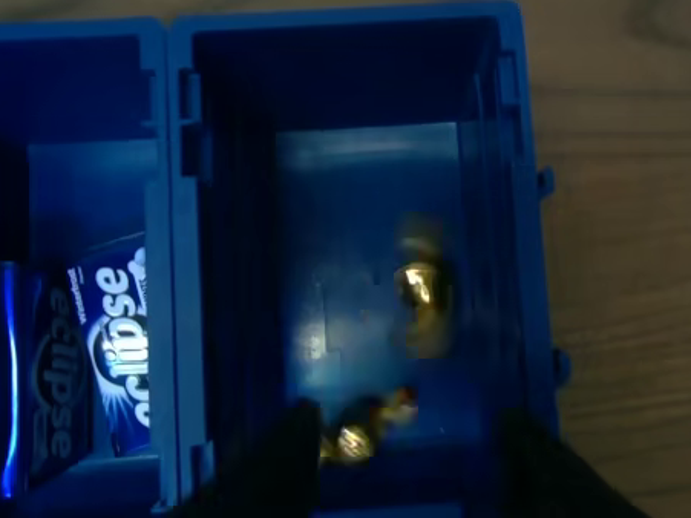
Q1. If you had to point to where the blue mint pack seen at (106, 278) is, would you point right or left of centre?
A1. left

Q2. Which of the image's two halves, left or right, should you print if you want the blue mint pack seen at (106, 278) in the print?
A2. left

